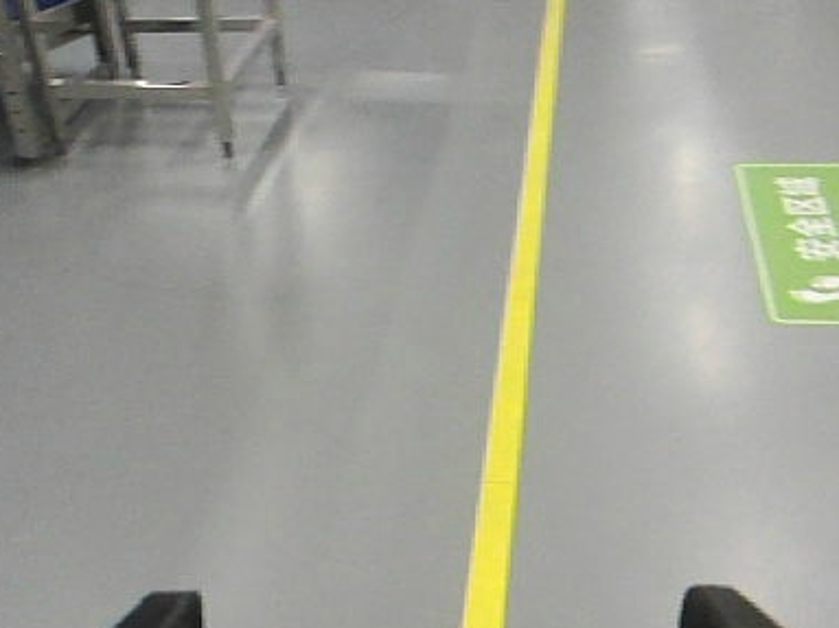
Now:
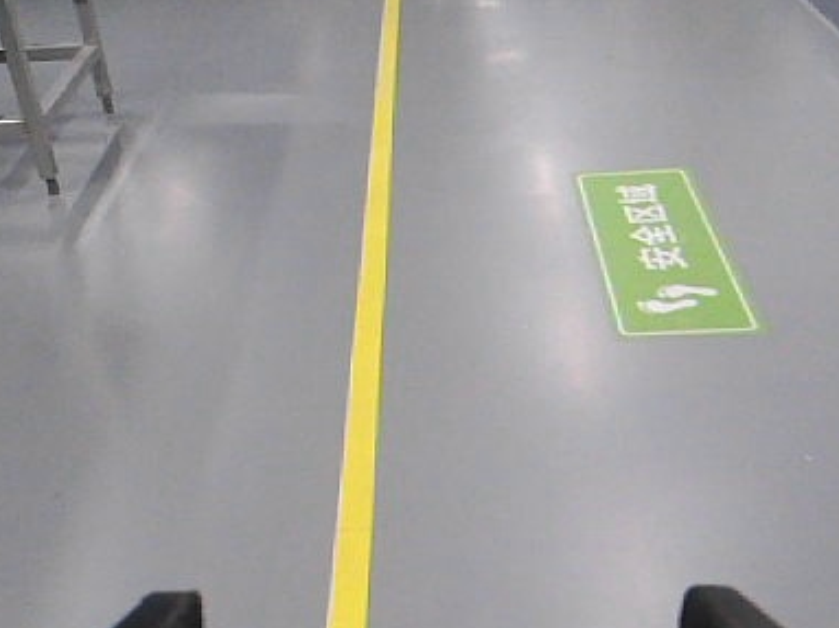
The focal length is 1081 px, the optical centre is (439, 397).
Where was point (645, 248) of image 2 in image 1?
[802, 239]
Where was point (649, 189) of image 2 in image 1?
[810, 182]
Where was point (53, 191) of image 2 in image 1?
[229, 154]
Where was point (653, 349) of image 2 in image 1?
[805, 337]
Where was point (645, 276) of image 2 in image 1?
[800, 266]
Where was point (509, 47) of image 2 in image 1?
[672, 36]
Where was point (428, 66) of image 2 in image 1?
[590, 53]
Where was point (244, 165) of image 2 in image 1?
[407, 139]
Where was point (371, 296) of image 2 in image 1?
[524, 269]
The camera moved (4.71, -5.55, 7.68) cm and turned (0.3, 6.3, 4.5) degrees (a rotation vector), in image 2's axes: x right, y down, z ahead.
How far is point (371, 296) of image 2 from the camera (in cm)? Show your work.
Match in image 1: (524, 269)
Lens distortion: small
With the camera's turn undone = (524, 269) rotated by (-0.3, -6.3, -4.5) degrees = (395, 273)
Shift in x = 395 - 371 = 24 px
Pixels from centre = 395 - 439 = -44 px
Depth = (focal length * move right - pixels from centre * move ahead) / shift = (1081 * 4.71 - (-44) * 7.68) / 24 = (5091.51 - (-337.92)) / 24 = 5429.43 / 24 = 226.2 cm
